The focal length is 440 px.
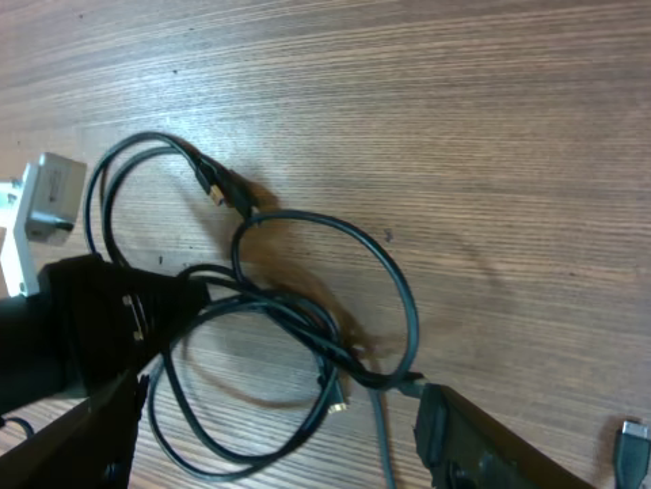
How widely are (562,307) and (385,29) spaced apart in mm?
197

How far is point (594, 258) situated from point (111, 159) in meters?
0.353

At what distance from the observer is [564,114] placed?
9.98 inches

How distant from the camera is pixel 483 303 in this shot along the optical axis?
0.916 feet

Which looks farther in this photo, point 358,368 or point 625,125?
point 358,368

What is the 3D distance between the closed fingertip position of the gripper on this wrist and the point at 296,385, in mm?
243

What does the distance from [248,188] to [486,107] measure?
163mm

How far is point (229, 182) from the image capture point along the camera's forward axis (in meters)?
0.318

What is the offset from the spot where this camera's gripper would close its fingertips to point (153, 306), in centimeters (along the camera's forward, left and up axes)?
(15.9, 9.3, -0.2)

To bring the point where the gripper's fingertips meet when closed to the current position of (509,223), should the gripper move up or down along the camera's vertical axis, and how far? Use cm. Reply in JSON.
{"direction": "up", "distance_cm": 4.7}

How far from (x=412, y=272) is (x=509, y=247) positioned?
58 mm

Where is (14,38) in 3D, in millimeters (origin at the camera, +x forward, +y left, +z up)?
(375, 286, 189)

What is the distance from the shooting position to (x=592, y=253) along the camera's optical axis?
0.258 meters

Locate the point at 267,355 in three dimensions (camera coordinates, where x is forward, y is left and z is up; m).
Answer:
(0.331, 0.044, -0.084)

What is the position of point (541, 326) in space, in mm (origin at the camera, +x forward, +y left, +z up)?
(271, -126, -48)

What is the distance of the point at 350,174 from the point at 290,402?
174 millimetres

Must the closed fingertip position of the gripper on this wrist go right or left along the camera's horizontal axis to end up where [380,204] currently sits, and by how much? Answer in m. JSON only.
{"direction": "right", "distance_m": 0.044}

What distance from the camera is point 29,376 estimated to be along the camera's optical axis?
19.3 centimetres

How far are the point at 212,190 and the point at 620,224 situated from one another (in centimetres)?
25.5

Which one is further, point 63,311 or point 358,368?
point 358,368

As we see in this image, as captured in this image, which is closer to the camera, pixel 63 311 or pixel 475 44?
pixel 63 311

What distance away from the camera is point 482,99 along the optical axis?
0.265 meters

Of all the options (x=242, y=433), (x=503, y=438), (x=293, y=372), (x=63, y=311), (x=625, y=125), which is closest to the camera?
(x=503, y=438)

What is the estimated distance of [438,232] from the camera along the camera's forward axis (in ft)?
0.924

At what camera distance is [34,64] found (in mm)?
371

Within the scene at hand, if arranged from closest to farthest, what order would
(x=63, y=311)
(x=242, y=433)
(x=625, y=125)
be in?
(x=63, y=311)
(x=625, y=125)
(x=242, y=433)

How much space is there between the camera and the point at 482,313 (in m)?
0.280
